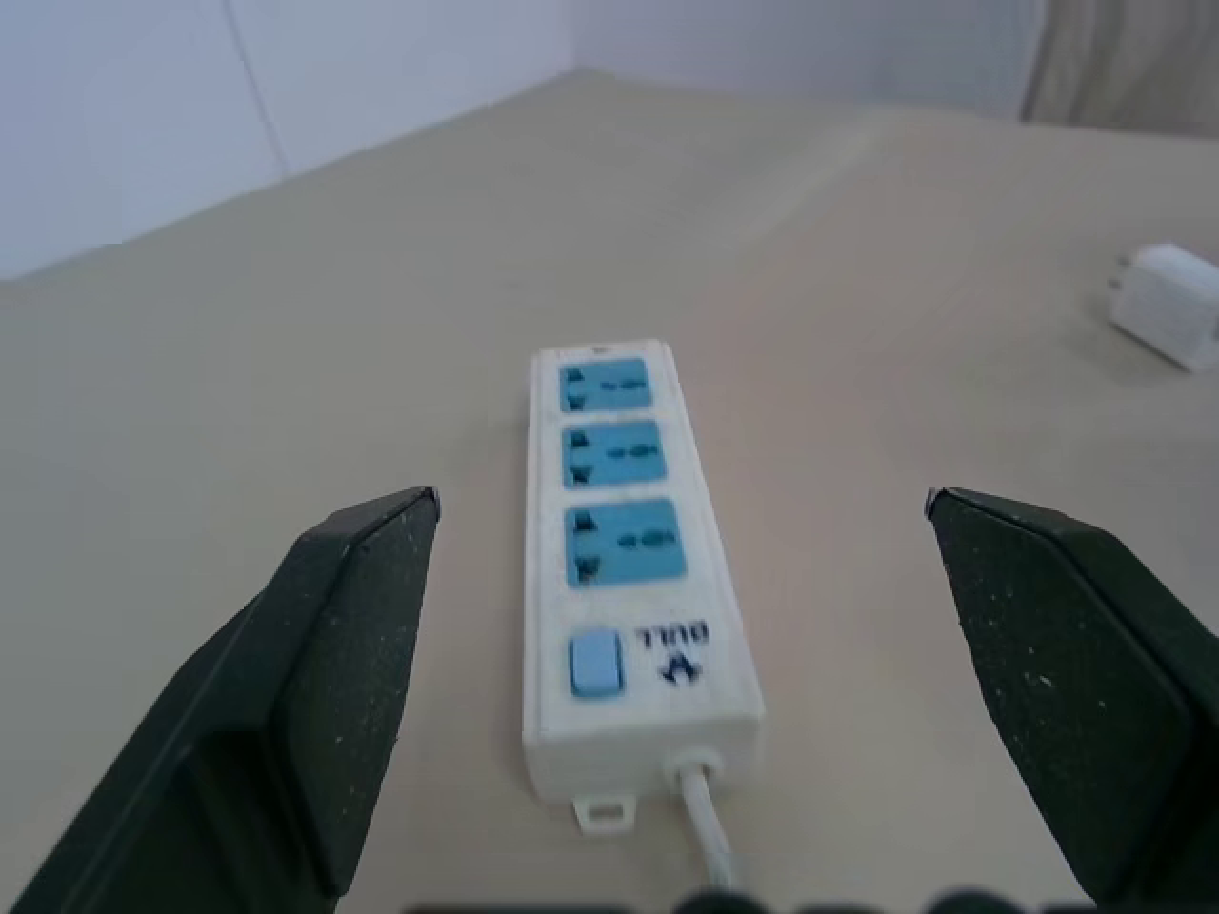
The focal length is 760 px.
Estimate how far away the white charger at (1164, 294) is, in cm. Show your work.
Actual size ~ 5.1 cm
Endpoints: (1164, 244), (1164, 355)
Size in pixels = 355 - 244 = 111 px
Distance = focal length * actual size / size in pixels = 760 * 5.1 / 111 = 34.9 cm
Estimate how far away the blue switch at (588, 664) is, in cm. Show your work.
Actual size ~ 1.2 cm
Endpoints: (571, 666), (620, 661)
Size in pixels = sqrt((620 - 571)**2 + (666 - 661)**2) = 49 px
Distance = focal length * actual size / size in pixels = 760 * 1.2 / 49 = 18.6 cm
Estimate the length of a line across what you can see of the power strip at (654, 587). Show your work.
Actual size ~ 5.6 cm
Endpoints: (526, 587), (732, 587)
Size in pixels = 732 - 526 = 206 px
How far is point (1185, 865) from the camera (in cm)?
6.1
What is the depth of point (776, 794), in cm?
19.0
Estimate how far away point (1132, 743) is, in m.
0.06
